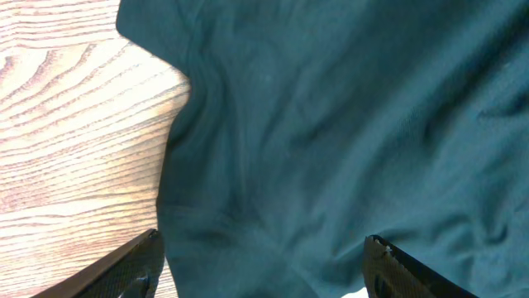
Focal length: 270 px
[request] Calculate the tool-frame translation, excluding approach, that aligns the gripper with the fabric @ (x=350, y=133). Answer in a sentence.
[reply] Move the gripper 78 millimetres to the right and 23 millimetres down.
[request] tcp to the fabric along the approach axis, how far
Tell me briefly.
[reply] 156 millimetres forward.
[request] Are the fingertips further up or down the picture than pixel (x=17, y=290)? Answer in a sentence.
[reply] In the picture, the fingertips appear further up.
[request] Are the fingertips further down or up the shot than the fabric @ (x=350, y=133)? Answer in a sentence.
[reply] In the shot, the fingertips appear further down.
